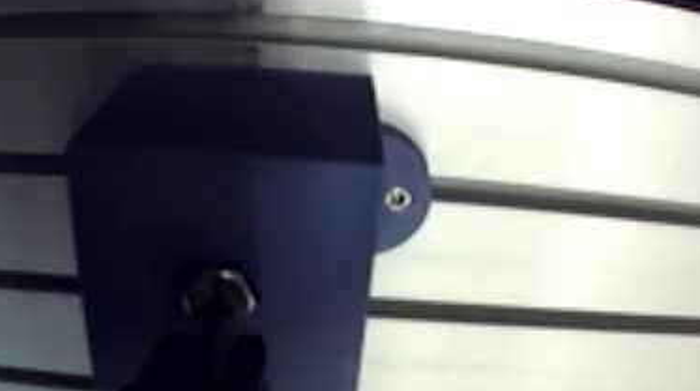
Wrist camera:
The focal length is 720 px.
dist point <77, 332> to point <272, 212> (mm) ... 144
further back: point <90, 274> or point <85, 34> ... point <85, 34>
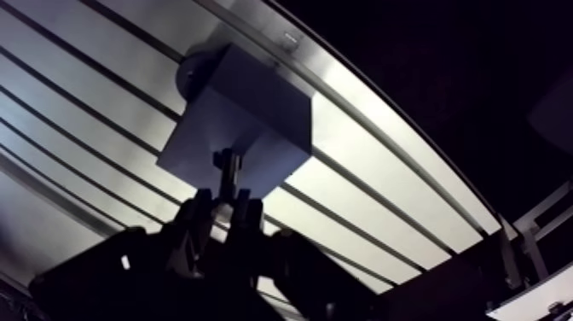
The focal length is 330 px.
dist point <516, 281> to point <211, 127> (mm) ... 1571
further back: point <211, 127> or point <516, 281> ... point <516, 281>
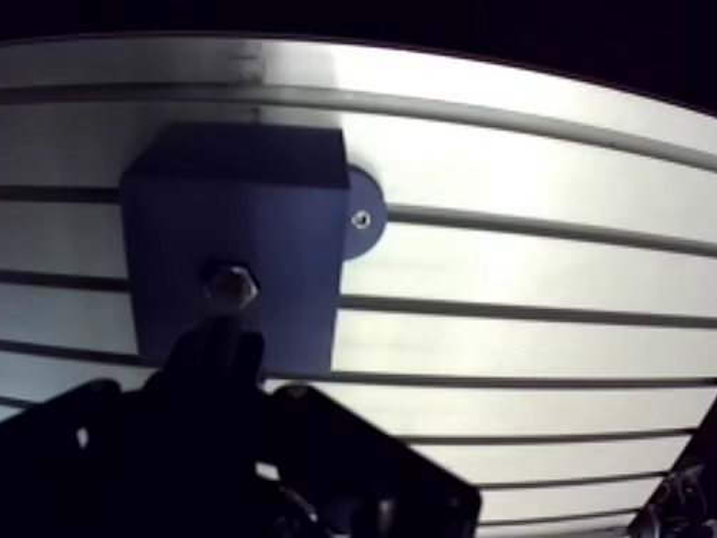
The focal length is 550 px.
dist point <460, 431> to point <369, 242> (mm) ... 151
further back: point <460, 431> or point <369, 242> ... point <460, 431>
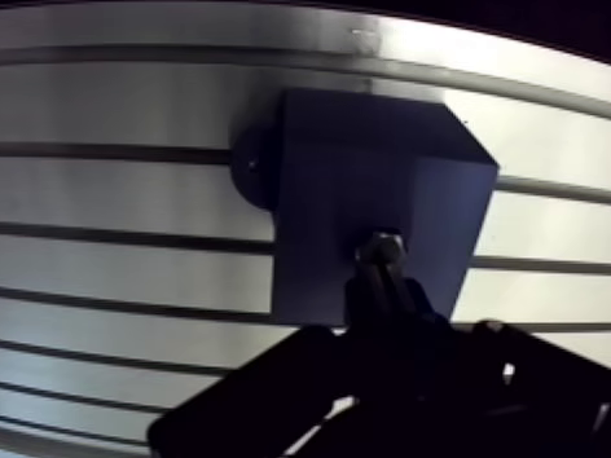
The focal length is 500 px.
dist point <563, 220> to point <297, 22> (mm) ... 181
further back: point <297, 22> or point <563, 220> ... point <563, 220>
